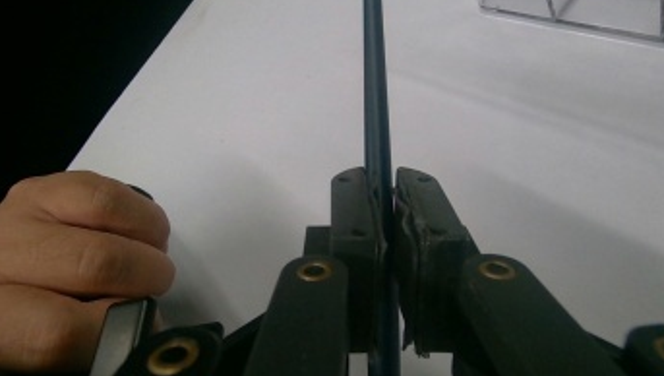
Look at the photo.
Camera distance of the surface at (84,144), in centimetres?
About 47.2 cm
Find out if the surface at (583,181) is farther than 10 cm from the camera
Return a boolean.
True
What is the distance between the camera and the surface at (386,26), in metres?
About 0.237 m
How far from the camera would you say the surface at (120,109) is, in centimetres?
About 41.4 cm
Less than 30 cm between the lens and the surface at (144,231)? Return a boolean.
True
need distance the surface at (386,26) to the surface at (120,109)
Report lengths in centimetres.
About 29.6 cm
